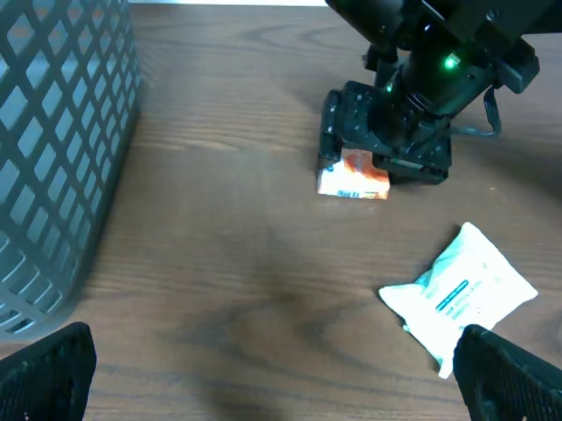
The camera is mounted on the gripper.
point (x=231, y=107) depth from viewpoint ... 49.2 cm
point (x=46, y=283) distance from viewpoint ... 26.7 cm
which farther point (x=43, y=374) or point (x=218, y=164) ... point (x=218, y=164)
